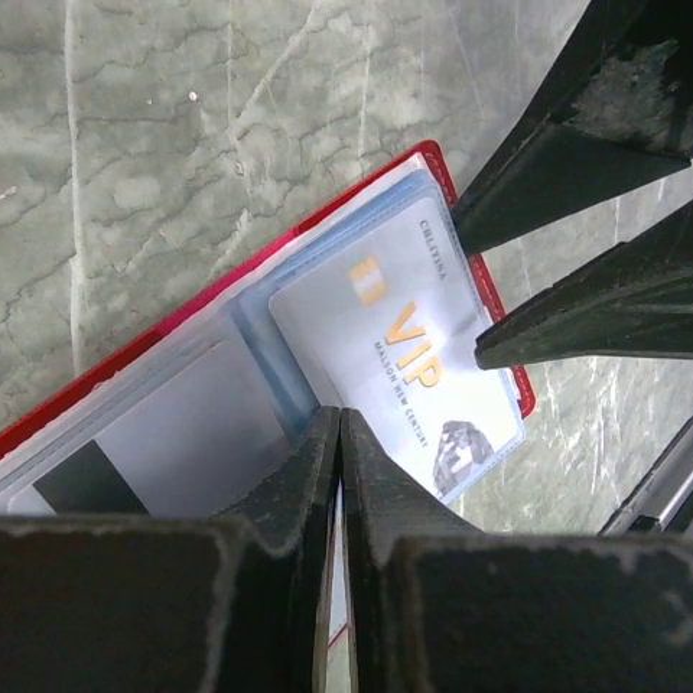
In this photo, the way the white credit card at [192, 446] must go, left or right, to reach the pale VIP card at [381, 324] is right.
In image terms, the vertical direction the white credit card at [192, 446] must move to reach the pale VIP card at [381, 324] is up.
